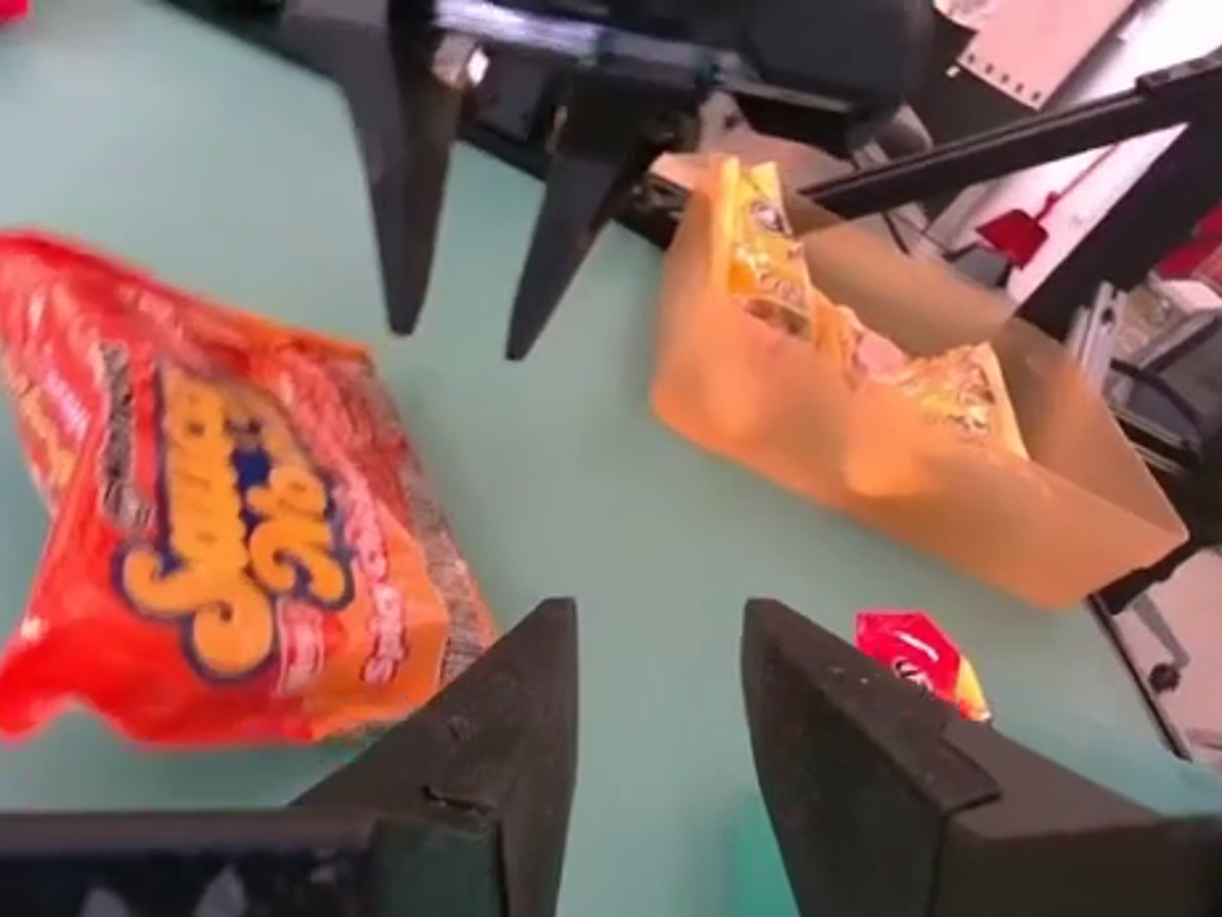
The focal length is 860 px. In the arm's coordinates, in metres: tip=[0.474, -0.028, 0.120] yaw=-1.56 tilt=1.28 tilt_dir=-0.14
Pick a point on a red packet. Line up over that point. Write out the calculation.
Red packet: at (899, 637)
Spot straight below the gripper: below the image
Offset right in the image ≈ 0.089 m
Offset up in the image ≈ 0.062 m
Image right, in the arm's axes = (cos(yaw), sin(yaw)) = (cos(-1.56), sin(-1.56)) = (0.011, -1.000)
Image up, in the arm's axes = (-sin(yaw), cos(yaw)) = (1.000, 0.011)
Move = offset right · image right + offset up · image up = 0.089 · (0.011, -1.000) + 0.062 · (1.000, 0.011) = (0.063, -0.088) m
Target = tip + move = (0.474, -0.028) + (0.063, -0.088) = (0.537, -0.116) m
Distance to move = √(0.063² + (-0.088)²) = 0.108 m
Lined up already (within 0.02 m)? 0.108 ≥ 0.02, so no
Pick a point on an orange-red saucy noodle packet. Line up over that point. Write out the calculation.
Orange-red saucy noodle packet: at (255, 610)
Spot straight below the gripper: below the image
Offset right in the image ≈ -0.049 m
Offset up in the image ≈ 0.045 m
Image right, in the arm's axes = (cos(yaw), sin(yaw)) = (cos(-1.56), sin(-1.56)) = (0.011, -1.000)
Image up, in the arm's axes = (-sin(yaw), cos(yaw)) = (1.000, 0.011)
Move = offset right · image right + offset up · image up = -0.049 · (0.011, -1.000) + 0.045 · (1.000, 0.011) = (0.044, 0.049) m
Target = tip + move = (0.474, -0.028) + (0.044, 0.049) = (0.518, 0.021) m
Distance to move = √(0.044² + 0.049²) = 0.066 m
Lined up already (within 0.02 m)? 0.066 ≥ 0.02, so no
